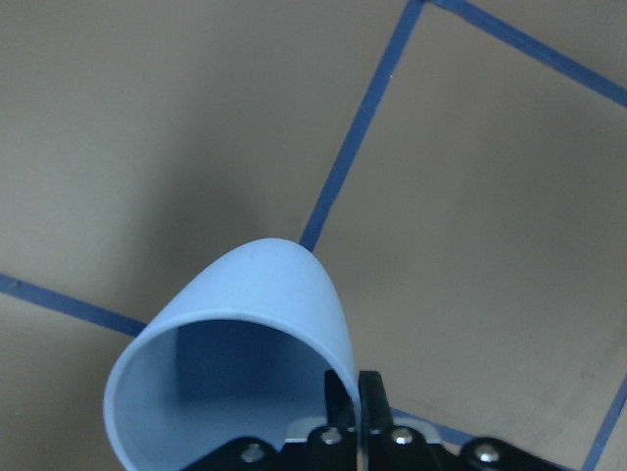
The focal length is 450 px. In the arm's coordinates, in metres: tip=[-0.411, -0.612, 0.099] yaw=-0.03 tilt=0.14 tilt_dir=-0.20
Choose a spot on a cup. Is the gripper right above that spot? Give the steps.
Cup: at (229, 363)
Going straight down, the gripper lands at: (332, 356)
Error right in the image ~ -0.046 m
Error up in the image ~ -0.006 m
Image right, in the arm's axes = (cos(yaw), sin(yaw)) = (cos(-0.03), sin(-0.03)) = (1.000, -0.030)
Image up, in the arm's axes = (-sin(yaw), cos(yaw)) = (0.030, 1.000)
Move = error right * image right + error up * image up = -0.046 * (1.000, -0.030) + (-0.006) * (0.030, 1.000) = (-0.046, -0.005) m
Goal = tip + move = (-0.411, -0.612) + (-0.046, -0.005) = (-0.457, -0.617) m
Distance to move = sqrt((-0.046)**2 + (-0.005)**2) = 0.046 m
Lined up (within 0.02 m)? 0.046 >= 0.02, so no
